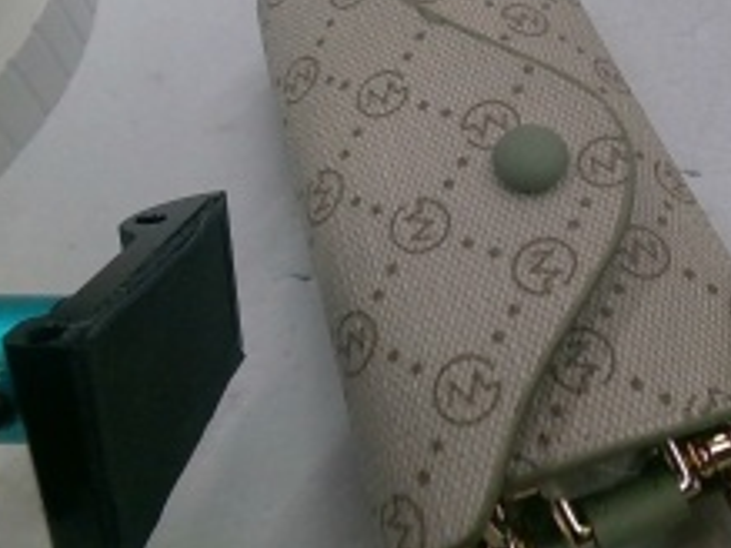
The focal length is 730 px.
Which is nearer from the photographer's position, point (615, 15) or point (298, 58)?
point (298, 58)

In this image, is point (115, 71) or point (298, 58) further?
point (115, 71)

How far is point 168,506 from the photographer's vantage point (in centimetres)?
11.3

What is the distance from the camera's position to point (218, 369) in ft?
0.319

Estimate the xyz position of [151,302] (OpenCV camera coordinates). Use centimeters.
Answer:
(-2.2, 0.3, 7.9)

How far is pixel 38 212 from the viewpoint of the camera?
14.2 cm

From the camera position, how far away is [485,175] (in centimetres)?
9.8

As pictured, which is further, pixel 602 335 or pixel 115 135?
pixel 115 135

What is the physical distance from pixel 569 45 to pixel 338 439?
7.5cm

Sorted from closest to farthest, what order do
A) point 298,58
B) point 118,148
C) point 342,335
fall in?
point 342,335
point 298,58
point 118,148

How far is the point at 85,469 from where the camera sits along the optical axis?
7.1cm

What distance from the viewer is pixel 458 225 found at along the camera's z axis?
96 mm

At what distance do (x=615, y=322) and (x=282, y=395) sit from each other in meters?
0.055

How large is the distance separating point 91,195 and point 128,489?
0.081m

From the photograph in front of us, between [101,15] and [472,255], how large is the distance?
119 mm

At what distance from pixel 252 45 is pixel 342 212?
70 millimetres

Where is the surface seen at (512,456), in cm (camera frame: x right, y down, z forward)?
(1.7, 2.1, 8.5)

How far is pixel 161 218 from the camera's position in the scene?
3.71 inches

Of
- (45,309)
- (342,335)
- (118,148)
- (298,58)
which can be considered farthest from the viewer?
(118,148)

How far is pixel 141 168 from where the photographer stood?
0.144 meters

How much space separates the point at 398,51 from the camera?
0.112 meters

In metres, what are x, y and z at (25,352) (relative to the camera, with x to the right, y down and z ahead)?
(-0.029, 0.007, 0.067)
